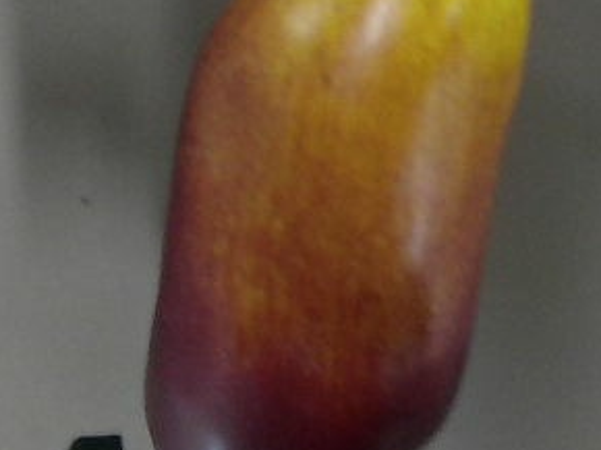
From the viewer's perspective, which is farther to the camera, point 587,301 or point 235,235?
point 587,301

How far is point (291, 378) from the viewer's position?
170 mm

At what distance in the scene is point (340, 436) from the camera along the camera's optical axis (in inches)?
6.86

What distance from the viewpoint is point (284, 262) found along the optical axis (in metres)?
0.165

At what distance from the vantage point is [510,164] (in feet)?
0.706

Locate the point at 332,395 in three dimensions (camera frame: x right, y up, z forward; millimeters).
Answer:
(6, -29, 171)

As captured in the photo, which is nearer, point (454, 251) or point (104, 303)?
point (454, 251)

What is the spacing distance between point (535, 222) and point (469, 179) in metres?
0.059

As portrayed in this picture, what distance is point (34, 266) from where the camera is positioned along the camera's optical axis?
0.222 metres

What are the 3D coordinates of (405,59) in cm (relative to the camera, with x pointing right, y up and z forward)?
(1.7, 2.7, 15.6)

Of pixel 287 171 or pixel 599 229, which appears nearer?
pixel 287 171

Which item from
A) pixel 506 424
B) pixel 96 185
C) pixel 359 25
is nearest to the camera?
pixel 359 25

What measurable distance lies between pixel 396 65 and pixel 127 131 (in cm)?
7.7

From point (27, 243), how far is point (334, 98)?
0.312 ft

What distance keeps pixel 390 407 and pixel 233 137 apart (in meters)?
0.055

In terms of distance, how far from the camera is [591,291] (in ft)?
0.744

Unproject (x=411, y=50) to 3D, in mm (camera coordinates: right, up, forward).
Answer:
(18, 28, 156)

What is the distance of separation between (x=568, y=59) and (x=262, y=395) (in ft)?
0.323

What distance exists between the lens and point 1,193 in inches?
8.51

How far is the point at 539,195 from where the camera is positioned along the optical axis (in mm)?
218

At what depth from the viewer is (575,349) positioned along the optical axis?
0.232m

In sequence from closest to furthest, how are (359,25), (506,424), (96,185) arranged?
(359,25) < (96,185) < (506,424)
